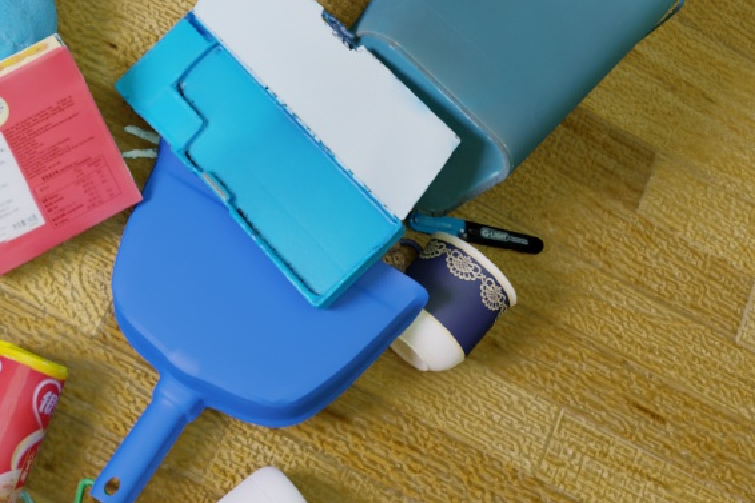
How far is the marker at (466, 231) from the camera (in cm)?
103.9
